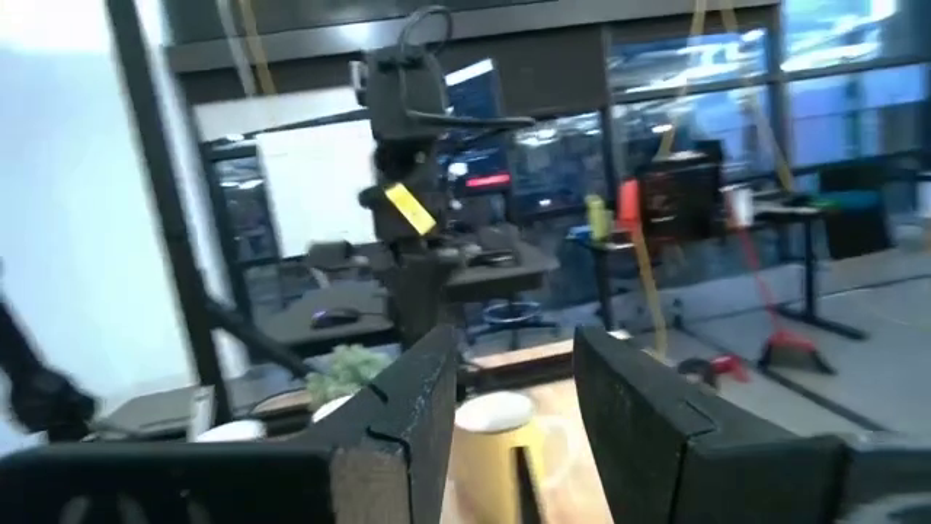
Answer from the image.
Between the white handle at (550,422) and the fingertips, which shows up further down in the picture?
The white handle at (550,422) is further down in the picture.
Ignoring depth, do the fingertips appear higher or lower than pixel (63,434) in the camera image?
The fingertips are higher in the camera image.
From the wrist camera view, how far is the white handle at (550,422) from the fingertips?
I'd put it at 43 centimeters.
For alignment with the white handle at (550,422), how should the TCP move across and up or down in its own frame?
Move 7 centimeters right and 28 centimeters down.
